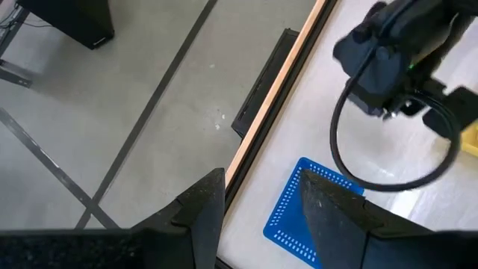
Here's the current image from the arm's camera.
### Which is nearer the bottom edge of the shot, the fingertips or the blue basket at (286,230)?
the blue basket at (286,230)

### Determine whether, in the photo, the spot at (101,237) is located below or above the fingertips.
below

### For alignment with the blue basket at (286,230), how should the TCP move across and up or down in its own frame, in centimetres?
7.3 centimetres right, then 26.2 centimetres down

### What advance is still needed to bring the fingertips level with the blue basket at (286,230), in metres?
0.267 metres

